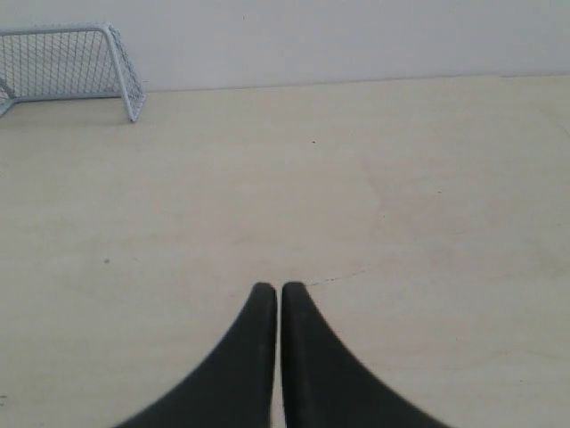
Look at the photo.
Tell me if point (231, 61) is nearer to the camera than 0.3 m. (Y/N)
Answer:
N.
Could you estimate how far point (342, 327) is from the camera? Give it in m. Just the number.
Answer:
0.313
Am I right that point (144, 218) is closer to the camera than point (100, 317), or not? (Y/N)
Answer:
N.
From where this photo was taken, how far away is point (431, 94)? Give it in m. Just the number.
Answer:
0.624
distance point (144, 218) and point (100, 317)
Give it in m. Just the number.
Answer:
0.116
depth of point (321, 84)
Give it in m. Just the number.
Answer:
0.666
